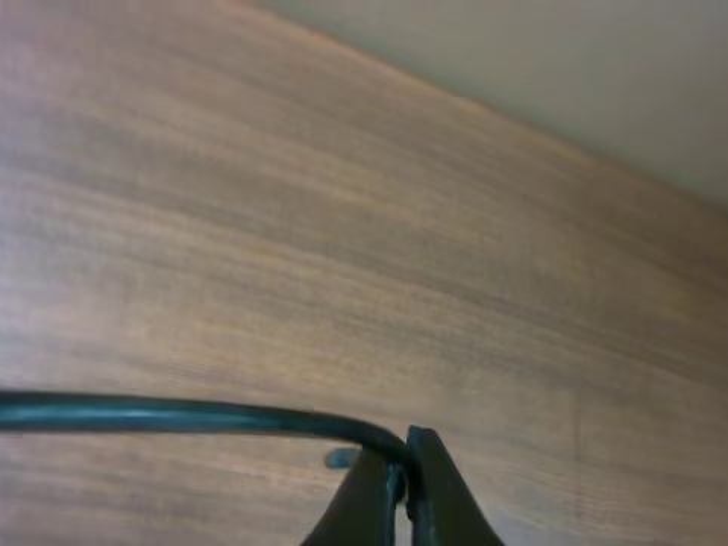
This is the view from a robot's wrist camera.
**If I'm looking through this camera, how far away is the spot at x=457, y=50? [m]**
The camera depth at the spot at x=457, y=50 is 0.460 metres.

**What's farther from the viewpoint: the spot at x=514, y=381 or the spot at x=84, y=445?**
Of the spot at x=514, y=381 and the spot at x=84, y=445, the camera is farther from the spot at x=514, y=381.

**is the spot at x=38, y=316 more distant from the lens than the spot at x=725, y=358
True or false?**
False

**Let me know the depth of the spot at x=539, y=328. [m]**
The distance between the lens and the spot at x=539, y=328 is 0.382 metres.

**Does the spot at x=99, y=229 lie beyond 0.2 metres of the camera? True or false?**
True

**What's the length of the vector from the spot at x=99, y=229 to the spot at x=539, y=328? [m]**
As the crow flies, the spot at x=99, y=229 to the spot at x=539, y=328 is 0.312 metres.

